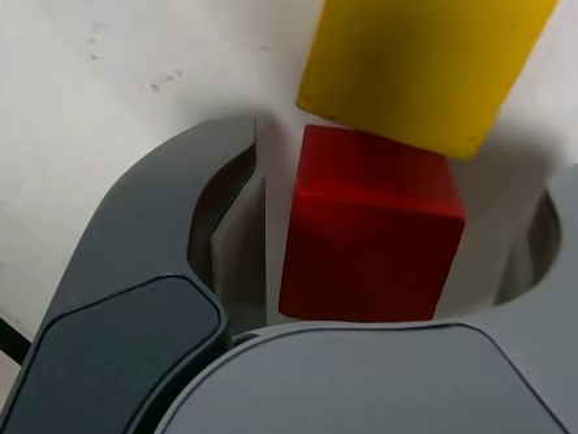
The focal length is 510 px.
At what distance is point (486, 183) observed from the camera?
15.0 centimetres

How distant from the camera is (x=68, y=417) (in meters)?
0.060

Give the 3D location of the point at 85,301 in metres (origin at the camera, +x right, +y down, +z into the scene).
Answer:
(-0.030, 0.012, 0.073)

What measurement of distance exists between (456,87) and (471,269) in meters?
0.081

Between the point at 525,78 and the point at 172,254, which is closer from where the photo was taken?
the point at 172,254

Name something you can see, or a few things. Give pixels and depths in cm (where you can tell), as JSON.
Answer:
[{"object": "yellow cube", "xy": [432, 24], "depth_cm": 9.8}, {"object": "red cube", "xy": [374, 228]}]

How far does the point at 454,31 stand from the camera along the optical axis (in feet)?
0.321

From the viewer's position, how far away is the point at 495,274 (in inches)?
6.65

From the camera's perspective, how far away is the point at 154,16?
132 mm

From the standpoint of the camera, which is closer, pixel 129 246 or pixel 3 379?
pixel 129 246

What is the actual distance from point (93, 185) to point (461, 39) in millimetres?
123

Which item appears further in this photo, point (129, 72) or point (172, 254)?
point (129, 72)

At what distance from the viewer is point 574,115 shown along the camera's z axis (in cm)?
13.6

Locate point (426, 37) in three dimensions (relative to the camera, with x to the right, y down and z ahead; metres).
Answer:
(0.027, -0.035, 0.099)

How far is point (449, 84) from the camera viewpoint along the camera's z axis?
104 millimetres

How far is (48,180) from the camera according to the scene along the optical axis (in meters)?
0.168

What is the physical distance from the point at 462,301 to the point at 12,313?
181 millimetres

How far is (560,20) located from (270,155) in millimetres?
82
